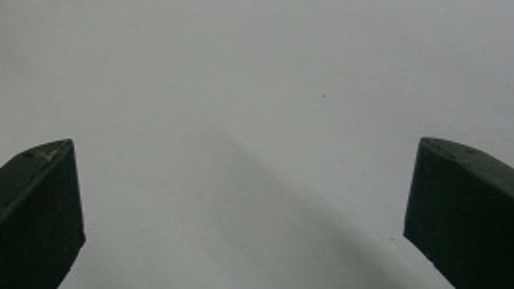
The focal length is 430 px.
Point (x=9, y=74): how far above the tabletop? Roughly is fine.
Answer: Its height is 0 cm.
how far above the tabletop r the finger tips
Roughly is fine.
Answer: The tips are 3 cm up.
